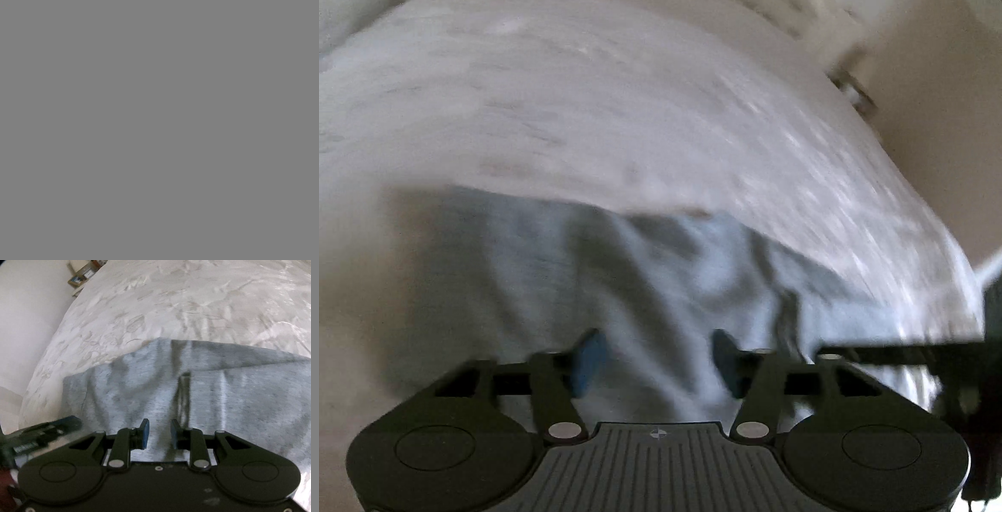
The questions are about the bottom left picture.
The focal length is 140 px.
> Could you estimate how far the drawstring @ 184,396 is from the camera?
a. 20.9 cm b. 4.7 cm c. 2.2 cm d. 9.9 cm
a
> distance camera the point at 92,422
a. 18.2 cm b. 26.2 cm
b
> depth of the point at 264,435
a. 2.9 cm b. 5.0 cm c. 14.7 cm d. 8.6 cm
c
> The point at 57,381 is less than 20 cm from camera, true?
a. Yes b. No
b
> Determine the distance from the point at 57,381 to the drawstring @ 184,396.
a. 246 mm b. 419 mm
b
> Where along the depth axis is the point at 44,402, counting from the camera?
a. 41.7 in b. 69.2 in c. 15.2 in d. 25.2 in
c
